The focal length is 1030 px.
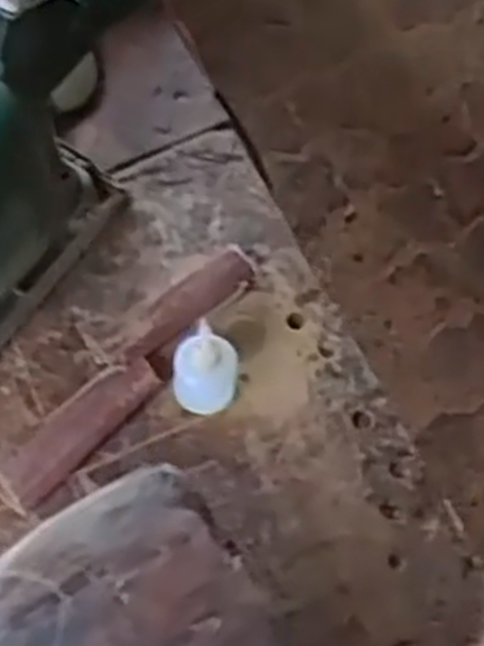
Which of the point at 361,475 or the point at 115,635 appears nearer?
the point at 115,635

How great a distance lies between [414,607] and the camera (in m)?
0.604

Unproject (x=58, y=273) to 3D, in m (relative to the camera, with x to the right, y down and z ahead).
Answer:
(-0.124, -0.033, 0.685)

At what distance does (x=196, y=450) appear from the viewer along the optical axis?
2.100ft

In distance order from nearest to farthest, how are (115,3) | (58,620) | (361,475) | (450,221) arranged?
1. (58,620)
2. (361,475)
3. (115,3)
4. (450,221)

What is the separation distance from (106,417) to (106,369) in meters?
0.039

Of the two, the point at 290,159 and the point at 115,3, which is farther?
the point at 290,159

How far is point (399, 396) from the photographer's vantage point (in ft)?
4.853

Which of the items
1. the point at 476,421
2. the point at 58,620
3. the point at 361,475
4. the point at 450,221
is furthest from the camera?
the point at 450,221

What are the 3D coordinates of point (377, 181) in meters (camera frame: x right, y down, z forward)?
(0.200, -0.210, 1.551)

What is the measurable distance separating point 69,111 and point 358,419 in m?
0.307

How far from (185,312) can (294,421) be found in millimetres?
100

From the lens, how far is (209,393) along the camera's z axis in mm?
624

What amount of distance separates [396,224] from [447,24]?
383 mm

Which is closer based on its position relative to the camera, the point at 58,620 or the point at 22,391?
the point at 58,620

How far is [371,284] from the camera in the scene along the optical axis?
1.490 meters

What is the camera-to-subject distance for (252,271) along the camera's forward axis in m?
0.689

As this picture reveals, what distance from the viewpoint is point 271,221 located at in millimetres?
710

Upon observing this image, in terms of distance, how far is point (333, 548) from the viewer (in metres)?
0.618

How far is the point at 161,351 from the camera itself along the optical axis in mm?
657

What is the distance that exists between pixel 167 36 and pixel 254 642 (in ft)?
1.687

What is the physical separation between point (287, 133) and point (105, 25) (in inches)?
34.63

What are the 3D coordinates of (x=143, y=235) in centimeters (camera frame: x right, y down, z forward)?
(-6.8, -6.0, 70.7)
